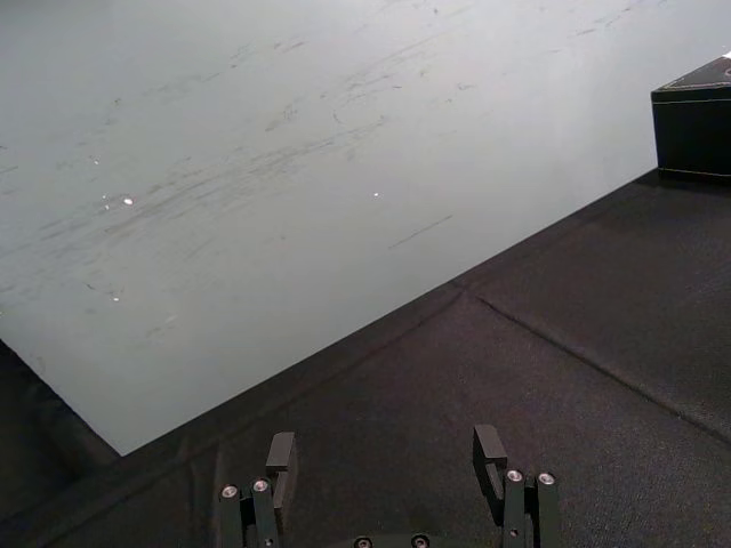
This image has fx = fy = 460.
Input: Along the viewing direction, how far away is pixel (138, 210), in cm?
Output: It's 59.8 centimeters away.
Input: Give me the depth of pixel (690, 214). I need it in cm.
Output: Pixel (690, 214) sits about 47.6 centimeters away.
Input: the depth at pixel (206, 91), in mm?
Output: The camera is 580 millimeters from pixel (206, 91).
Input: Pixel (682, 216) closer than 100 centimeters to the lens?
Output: yes
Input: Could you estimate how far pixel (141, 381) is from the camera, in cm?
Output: It's about 65.6 centimeters away.
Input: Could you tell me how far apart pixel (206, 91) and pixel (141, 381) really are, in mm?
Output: I'd say 418 millimeters.
